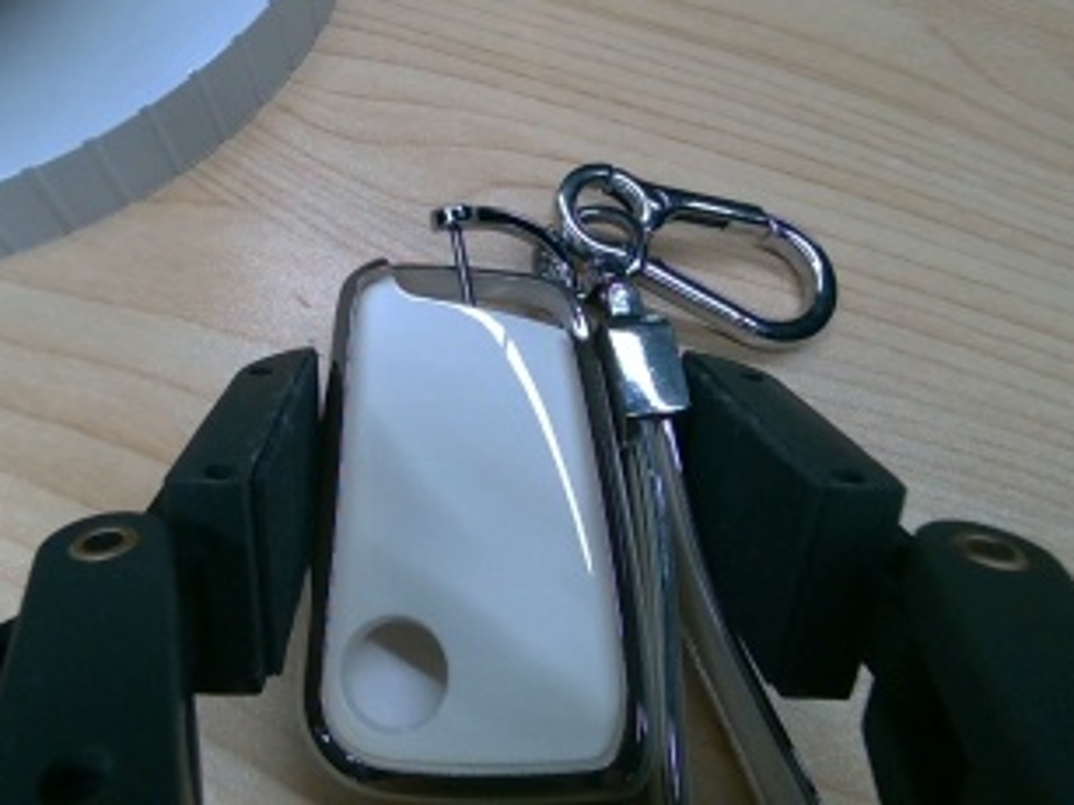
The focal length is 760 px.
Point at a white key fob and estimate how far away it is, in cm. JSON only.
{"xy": [477, 673], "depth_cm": 7.1}
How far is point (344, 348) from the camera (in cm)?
8.7
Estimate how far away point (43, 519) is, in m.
0.109
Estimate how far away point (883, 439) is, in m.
0.112
